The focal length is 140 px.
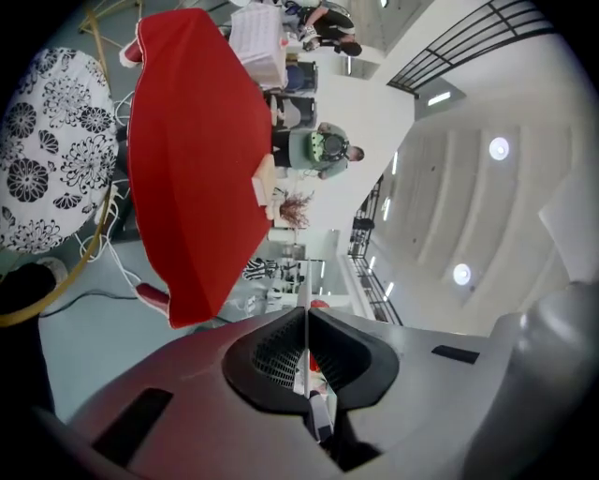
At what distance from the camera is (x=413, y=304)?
15.109ft

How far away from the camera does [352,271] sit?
4900 mm

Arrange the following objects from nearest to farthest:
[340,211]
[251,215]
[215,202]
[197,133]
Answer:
[197,133]
[215,202]
[251,215]
[340,211]

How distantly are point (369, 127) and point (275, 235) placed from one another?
349.8cm

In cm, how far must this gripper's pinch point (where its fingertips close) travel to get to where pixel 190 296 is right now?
31.1

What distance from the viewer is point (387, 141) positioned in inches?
111.49

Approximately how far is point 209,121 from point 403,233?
768.2 cm

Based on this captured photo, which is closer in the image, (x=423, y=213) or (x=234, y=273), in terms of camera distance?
(x=234, y=273)

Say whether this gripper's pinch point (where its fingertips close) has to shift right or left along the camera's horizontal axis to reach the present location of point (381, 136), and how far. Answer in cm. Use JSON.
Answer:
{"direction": "right", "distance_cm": 191.1}

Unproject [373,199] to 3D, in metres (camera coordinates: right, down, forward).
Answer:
(3.083, -1.717, 5.714)

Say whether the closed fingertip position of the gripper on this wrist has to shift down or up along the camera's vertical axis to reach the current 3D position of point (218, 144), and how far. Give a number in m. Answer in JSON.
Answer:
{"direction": "up", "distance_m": 0.282}

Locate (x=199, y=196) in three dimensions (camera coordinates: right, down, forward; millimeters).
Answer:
(-213, -87, 249)

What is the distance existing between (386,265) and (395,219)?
2.444 m

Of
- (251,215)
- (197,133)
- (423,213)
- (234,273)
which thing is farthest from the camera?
(423,213)

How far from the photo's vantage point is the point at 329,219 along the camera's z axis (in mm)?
3771

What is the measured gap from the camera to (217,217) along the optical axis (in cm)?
32.2

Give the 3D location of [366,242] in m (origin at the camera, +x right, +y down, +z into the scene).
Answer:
(2.808, 0.170, 6.004)

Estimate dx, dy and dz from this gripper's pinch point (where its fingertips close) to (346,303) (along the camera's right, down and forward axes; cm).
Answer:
(123.7, 180.1, 365.4)

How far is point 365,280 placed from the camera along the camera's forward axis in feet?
16.622

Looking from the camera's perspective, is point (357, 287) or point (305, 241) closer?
point (357, 287)

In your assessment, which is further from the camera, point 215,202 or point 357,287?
point 357,287

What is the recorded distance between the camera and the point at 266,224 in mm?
783

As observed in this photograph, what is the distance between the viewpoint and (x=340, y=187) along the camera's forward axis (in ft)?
10.995

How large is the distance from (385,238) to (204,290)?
328.53 inches

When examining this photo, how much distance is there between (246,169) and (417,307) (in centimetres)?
675.7

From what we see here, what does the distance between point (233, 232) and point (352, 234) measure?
6019mm

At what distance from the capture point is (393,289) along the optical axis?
19.236 feet
